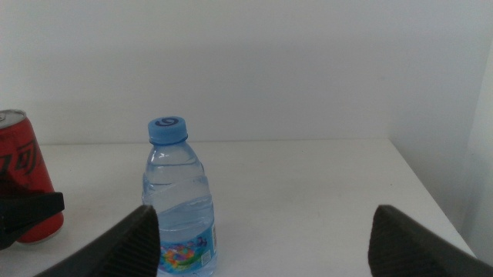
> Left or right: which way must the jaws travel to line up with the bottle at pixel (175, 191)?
Left
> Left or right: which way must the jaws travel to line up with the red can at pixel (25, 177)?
Left
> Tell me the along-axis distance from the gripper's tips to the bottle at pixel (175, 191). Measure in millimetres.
170 millimetres
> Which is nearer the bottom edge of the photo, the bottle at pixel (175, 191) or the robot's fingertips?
The robot's fingertips
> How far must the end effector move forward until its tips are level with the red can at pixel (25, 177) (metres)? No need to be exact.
0.24 metres
